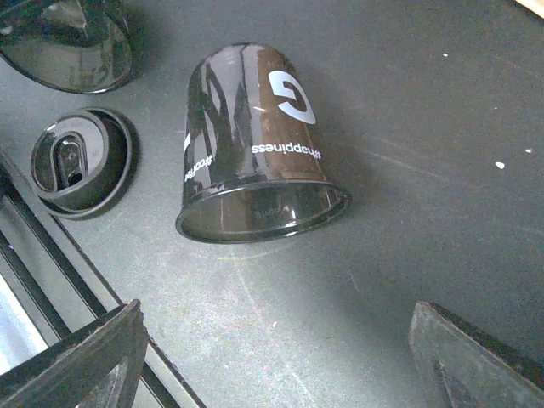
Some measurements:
Q1. How should the TCP move, along its own three axes, to reach the small black round plastic lid at column 82, row 155?
(A) 13.9 cm to the right, then 0.1 cm up, then 15.4 cm forward
(B) 13.9 cm to the left, then 0.1 cm up, then 15.4 cm forward
A1. (B)

Q2. Teleop check — nudging the hand 10 cm forward, would it still be short of the black-sleeved cup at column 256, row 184?
(A) No
(B) Yes
A2. (A)

Q3. Gripper-to-black-sleeved cup alignment offset, please.
(A) 0.9 cm to the left, then 2.1 cm up
(B) 0.9 cm to the left, then 2.1 cm down
A3. (A)

